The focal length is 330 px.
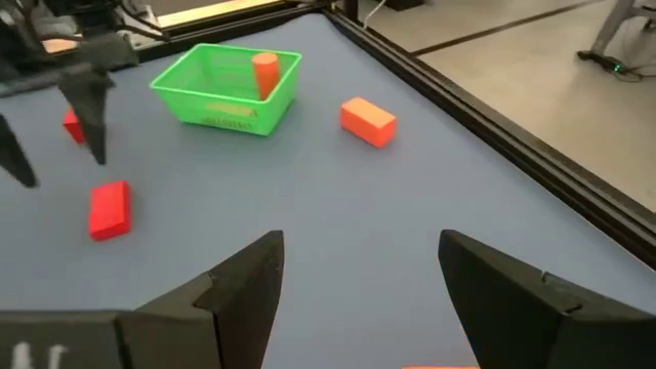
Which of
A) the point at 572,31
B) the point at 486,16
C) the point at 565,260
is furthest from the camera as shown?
the point at 486,16

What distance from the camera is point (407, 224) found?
29.9 centimetres

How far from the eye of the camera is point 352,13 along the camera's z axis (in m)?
0.65

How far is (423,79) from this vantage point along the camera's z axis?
0.44m

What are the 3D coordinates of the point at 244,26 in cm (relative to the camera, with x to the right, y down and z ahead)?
(-15.0, -27.9, 57.4)

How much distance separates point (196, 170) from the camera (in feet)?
1.16

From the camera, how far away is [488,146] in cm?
36.6

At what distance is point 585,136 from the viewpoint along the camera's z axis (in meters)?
1.61

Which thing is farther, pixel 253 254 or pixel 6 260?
pixel 6 260

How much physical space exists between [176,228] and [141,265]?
1.68 inches

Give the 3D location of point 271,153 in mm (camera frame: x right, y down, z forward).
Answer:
(-66, -36, 370)

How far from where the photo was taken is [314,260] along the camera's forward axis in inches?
10.94

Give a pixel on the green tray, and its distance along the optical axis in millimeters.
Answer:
(228, 84), 458 millimeters

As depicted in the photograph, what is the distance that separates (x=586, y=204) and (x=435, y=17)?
274.5 cm

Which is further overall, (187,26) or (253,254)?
(187,26)

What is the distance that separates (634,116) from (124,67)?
2255mm

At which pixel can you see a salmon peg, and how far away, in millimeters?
[265, 75], 398 millimeters

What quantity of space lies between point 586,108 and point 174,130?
2107 millimetres

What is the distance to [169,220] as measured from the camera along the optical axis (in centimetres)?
31.1
